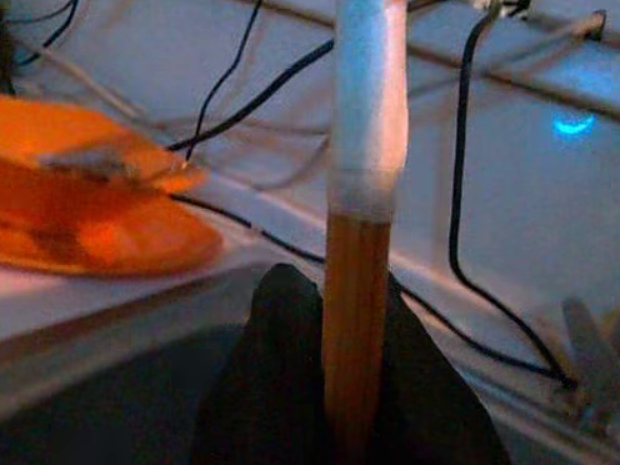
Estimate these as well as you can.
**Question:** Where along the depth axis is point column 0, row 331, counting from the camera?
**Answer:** 21.4 cm

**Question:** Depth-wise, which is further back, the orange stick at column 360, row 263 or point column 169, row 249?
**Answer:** Point column 169, row 249

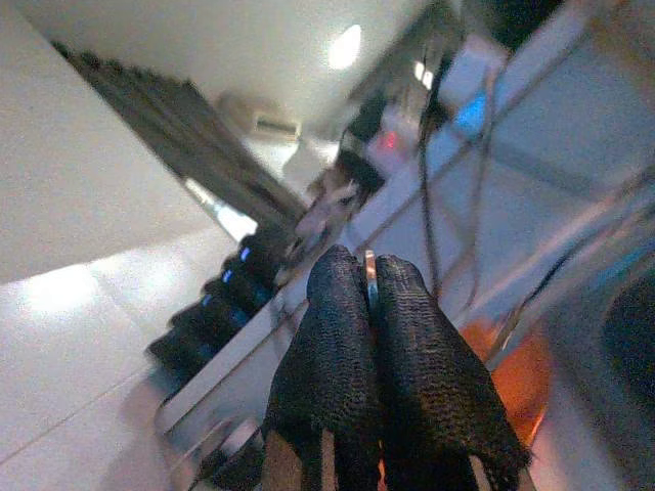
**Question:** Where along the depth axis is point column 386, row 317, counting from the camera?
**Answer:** 7.3 cm

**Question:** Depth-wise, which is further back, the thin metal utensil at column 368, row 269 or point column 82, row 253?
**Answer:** Point column 82, row 253

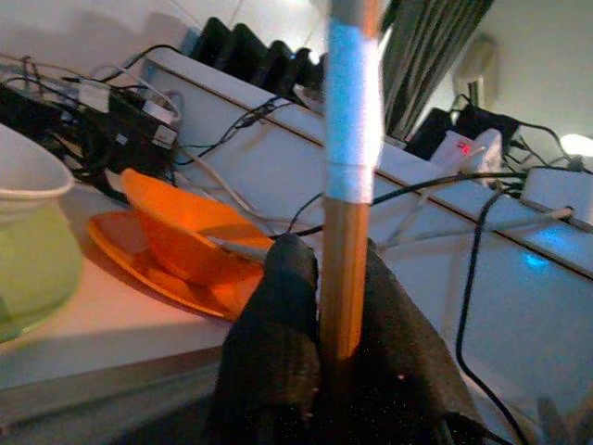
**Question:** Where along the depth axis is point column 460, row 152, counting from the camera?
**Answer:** 49.5 cm

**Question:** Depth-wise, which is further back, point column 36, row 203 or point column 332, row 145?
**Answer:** Point column 36, row 203

